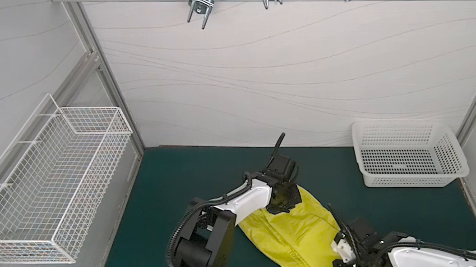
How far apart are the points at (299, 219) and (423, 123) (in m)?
0.590
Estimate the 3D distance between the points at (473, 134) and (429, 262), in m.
0.803
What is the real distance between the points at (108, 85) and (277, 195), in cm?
65.5
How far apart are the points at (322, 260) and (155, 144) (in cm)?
77.3
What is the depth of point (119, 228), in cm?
102.5
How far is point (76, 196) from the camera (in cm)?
60.7
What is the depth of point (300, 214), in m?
1.025
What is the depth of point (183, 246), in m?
0.600
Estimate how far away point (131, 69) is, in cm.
99.6
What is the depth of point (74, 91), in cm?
82.9
